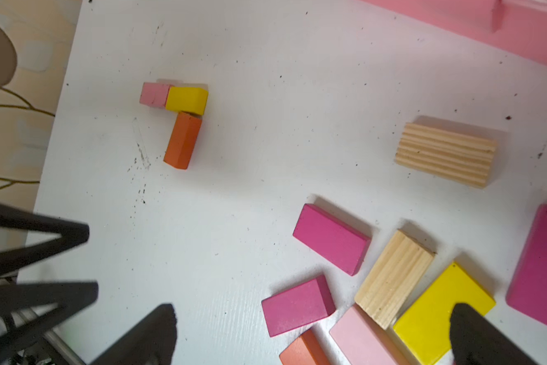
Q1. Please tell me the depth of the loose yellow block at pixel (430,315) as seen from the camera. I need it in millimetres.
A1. 181 mm

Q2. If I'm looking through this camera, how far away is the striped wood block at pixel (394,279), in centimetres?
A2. 19 cm

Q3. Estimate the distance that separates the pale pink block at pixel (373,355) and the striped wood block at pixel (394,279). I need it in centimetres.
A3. 5 cm

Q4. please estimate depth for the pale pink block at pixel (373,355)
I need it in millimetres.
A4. 194 mm

